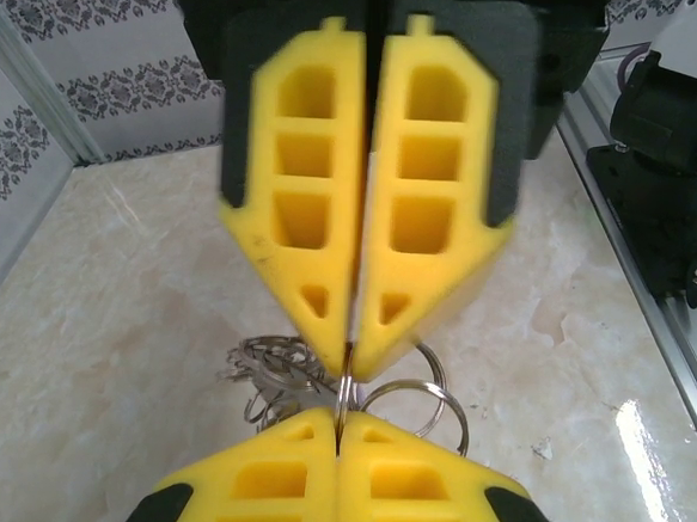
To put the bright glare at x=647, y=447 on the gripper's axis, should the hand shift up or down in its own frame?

Down.

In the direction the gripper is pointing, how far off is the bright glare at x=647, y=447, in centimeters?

Around 16.4 cm.

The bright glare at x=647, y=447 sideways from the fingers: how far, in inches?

Right: 8.3 in.

